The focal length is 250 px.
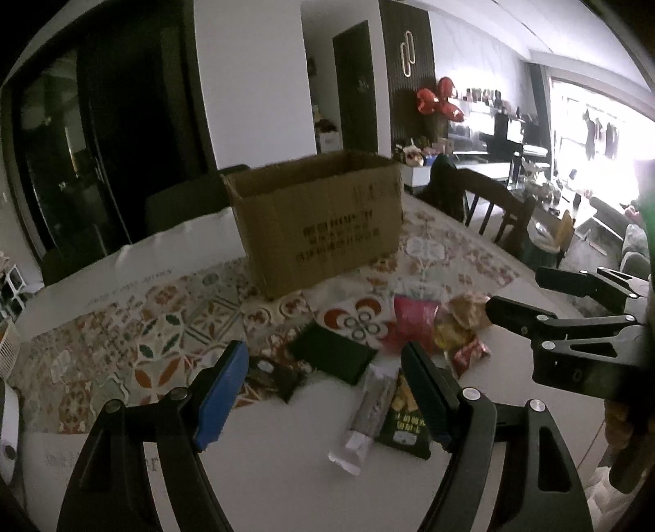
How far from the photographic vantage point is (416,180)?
7.101 feet

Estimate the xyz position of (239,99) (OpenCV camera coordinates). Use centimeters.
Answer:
(-45.2, -94.5, 103.1)

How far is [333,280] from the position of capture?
0.365m

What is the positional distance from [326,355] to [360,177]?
0.213 m

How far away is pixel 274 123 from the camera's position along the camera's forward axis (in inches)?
46.78

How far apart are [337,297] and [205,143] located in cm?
124.5

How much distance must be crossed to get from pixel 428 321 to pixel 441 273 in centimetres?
12.4

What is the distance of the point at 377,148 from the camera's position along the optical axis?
254.9cm

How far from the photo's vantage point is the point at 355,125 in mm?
2776

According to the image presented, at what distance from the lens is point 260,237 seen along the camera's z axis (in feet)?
0.922

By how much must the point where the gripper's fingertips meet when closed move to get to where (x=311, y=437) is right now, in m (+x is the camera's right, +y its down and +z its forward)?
(-0.011, 0.109, 0.064)

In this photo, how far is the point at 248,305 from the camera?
34.0 cm

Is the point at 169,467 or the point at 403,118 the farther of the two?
the point at 403,118

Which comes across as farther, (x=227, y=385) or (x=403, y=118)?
(x=403, y=118)

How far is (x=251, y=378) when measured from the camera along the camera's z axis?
239mm

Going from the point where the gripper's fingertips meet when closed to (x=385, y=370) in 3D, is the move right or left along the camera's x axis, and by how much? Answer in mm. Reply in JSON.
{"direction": "right", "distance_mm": 63}

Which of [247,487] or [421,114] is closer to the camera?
[247,487]

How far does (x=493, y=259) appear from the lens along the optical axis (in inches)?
14.53

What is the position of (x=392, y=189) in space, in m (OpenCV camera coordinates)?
(0.094, -0.123, 0.324)

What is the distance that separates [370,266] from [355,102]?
312.7cm

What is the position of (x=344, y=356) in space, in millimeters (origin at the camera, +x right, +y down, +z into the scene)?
(20, 82, 255)

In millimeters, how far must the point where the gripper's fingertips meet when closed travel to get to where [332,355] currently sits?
136

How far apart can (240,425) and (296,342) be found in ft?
0.366

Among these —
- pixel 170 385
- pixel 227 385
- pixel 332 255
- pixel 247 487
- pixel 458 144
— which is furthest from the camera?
pixel 458 144

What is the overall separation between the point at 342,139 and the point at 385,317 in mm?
3540

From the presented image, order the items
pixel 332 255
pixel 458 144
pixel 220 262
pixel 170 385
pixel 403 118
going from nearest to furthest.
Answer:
pixel 170 385 < pixel 332 255 < pixel 220 262 < pixel 403 118 < pixel 458 144

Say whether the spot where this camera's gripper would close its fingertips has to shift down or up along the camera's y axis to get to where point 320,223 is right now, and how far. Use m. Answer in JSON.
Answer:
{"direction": "up", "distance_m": 0.102}
